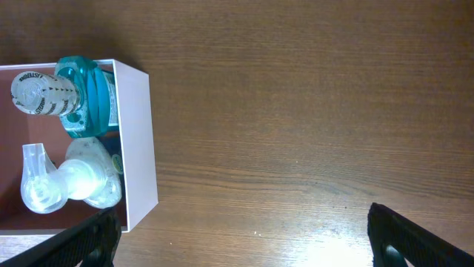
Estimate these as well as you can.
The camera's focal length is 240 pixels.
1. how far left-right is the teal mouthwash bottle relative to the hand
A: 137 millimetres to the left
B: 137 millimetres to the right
A
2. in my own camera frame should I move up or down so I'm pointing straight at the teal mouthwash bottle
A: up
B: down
A
